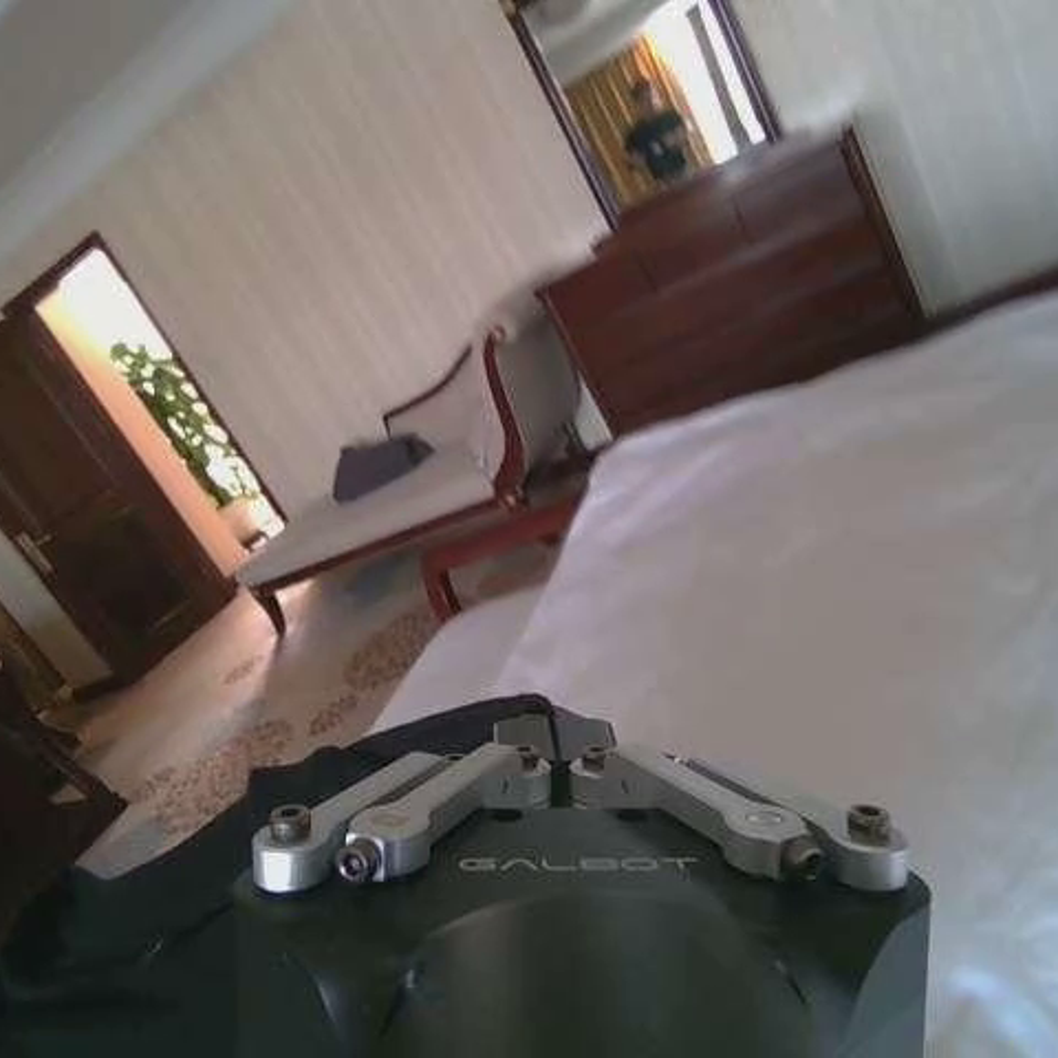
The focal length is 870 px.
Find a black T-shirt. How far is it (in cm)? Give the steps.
Location: (651, 137)
Edge pixels: (651, 117), (658, 180)
Size in the image = √((658 - 651)² + (180 - 117)²) = 63 px
Real size ≈ 22.1 cm
Depth = focal length × real size / size in the image = 870 × 22.1 / 63 = 305.2 cm
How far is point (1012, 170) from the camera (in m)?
2.864
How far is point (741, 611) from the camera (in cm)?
98.3
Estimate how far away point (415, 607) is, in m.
3.509
